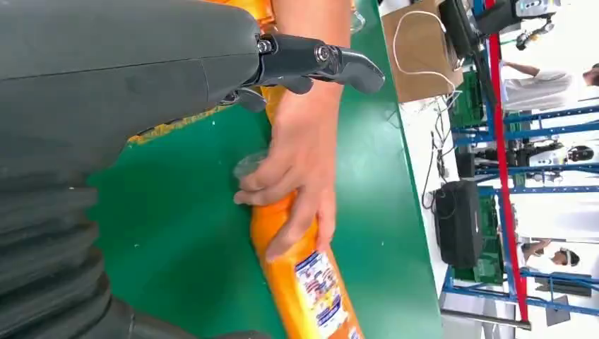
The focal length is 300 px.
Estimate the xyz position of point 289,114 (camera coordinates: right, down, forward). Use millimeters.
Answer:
(-14, -55, 294)

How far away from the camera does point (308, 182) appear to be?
1.018 feet

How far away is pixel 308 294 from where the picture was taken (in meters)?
0.33

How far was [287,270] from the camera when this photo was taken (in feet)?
1.06

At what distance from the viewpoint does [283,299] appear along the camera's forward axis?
33.0 centimetres

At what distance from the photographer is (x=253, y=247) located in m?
0.34

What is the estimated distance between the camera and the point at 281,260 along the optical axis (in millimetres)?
319

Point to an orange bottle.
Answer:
[311, 285]

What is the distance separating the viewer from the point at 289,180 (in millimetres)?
300

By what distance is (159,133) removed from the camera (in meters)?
0.26

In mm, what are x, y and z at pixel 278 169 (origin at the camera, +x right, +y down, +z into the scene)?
(-25, -2, 290)
